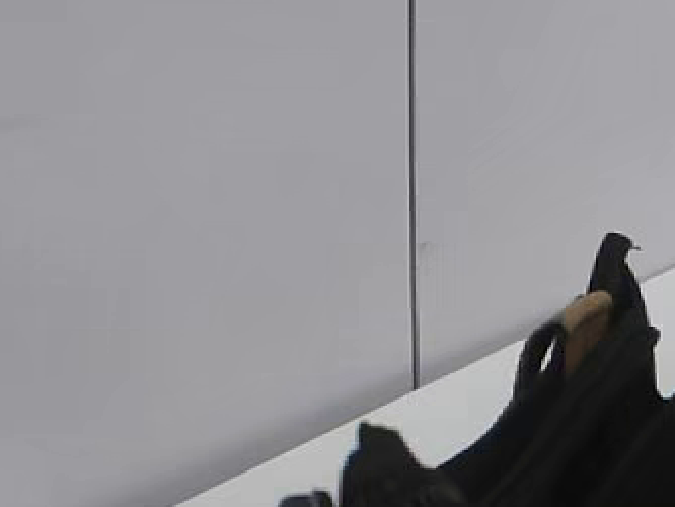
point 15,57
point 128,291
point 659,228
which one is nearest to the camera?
point 15,57

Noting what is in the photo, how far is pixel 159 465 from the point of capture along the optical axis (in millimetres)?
538

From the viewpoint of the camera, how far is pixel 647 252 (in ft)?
2.392

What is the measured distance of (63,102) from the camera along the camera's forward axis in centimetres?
43.4

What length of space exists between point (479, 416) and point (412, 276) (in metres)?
0.093

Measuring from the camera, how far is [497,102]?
1.925ft

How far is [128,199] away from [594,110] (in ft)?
1.040

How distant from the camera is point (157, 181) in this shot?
0.474 metres

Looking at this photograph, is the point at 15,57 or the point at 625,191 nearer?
the point at 15,57

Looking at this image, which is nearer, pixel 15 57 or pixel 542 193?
pixel 15 57

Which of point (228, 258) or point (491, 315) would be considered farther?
point (491, 315)

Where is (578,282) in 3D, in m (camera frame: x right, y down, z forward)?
(0.168, 0.021, 0.694)

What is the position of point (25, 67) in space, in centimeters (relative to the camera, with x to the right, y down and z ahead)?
(-12.9, -7.6, 41.9)

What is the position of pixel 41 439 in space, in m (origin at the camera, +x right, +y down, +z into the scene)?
(-0.146, 0.092, 0.489)

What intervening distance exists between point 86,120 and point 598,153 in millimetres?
353

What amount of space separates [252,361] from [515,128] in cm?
21.2

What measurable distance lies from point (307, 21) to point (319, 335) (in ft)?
0.587

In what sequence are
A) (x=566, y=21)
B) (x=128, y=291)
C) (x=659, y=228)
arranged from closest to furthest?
(x=128, y=291), (x=566, y=21), (x=659, y=228)

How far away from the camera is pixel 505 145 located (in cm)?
60.3

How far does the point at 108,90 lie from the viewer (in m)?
0.444

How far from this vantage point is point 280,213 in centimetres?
52.4

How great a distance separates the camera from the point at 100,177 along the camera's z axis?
456 mm

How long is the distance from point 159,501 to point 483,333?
23.9 cm
